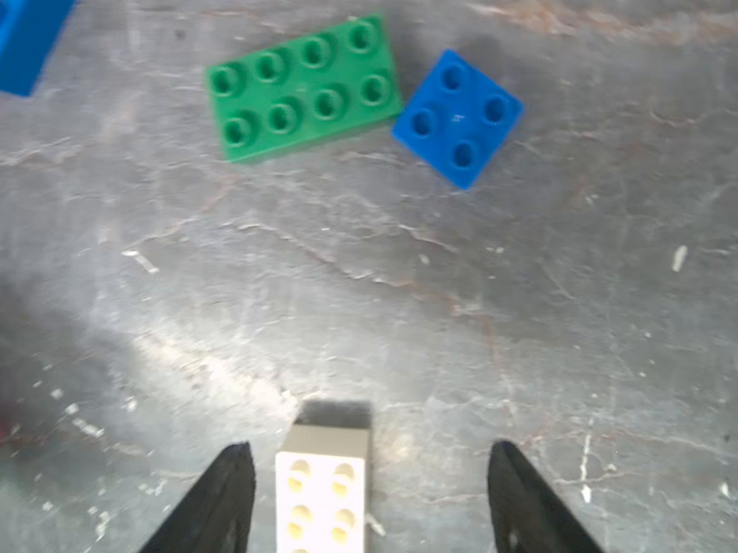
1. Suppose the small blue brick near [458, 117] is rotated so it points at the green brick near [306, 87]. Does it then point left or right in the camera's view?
left
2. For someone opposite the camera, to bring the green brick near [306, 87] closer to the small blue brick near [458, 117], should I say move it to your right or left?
left
